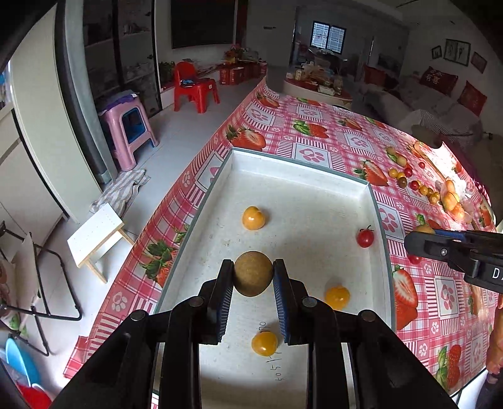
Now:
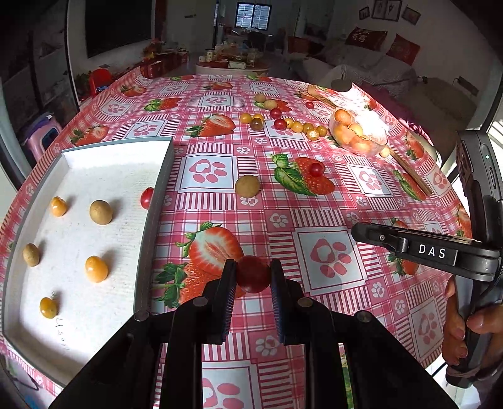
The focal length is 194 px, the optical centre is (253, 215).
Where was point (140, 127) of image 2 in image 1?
[304, 150]
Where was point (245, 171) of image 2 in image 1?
[406, 226]
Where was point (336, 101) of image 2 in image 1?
[432, 160]
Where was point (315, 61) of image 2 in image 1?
[393, 99]
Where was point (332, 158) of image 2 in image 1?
[444, 223]
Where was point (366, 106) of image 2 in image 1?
[453, 168]
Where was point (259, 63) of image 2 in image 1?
[343, 91]
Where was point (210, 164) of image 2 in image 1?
[386, 214]
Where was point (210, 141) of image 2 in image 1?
[378, 190]
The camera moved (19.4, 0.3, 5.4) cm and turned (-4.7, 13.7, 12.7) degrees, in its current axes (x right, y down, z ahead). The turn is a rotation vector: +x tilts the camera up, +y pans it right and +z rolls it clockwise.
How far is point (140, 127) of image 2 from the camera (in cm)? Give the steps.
In image 1: (304, 150)
Lens distortion: too large to triangulate
Estimated depth ~ 29.1 cm
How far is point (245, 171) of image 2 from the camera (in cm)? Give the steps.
In image 1: (406, 226)
Lens distortion: too large to triangulate
Estimated depth ~ 24.5 cm
